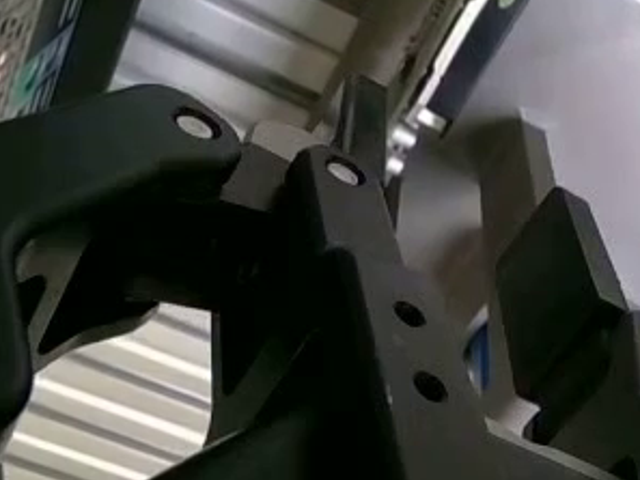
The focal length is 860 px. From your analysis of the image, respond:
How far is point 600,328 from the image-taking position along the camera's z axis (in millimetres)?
123

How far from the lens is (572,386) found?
0.122m

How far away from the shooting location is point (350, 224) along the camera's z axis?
0.103 metres

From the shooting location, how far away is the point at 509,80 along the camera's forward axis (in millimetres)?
279

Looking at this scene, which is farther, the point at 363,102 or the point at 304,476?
the point at 363,102

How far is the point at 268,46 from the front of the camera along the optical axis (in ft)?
0.951

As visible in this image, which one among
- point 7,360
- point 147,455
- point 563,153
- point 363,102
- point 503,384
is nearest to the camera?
point 7,360

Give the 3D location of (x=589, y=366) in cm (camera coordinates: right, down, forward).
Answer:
(3.9, 1.8, 12.1)

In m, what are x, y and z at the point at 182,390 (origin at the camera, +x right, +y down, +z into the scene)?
(-0.059, 0.066, 0.388)

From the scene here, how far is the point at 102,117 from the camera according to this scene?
10.3cm

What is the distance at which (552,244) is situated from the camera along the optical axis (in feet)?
0.464

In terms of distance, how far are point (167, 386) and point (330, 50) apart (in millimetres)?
176

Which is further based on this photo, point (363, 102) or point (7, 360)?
point (363, 102)

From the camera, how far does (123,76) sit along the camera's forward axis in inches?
11.92

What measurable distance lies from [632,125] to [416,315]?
22.1cm

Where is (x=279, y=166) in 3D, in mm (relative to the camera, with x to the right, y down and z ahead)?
(-5, -10, 120)

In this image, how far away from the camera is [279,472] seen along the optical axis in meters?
0.073

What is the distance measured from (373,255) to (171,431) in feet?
1.065

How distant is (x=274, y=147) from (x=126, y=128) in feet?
0.087

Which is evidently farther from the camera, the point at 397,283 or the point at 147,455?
the point at 147,455

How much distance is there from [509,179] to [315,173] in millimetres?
170

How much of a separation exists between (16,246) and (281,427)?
0.029m

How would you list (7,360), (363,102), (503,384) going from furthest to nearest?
(503,384)
(363,102)
(7,360)
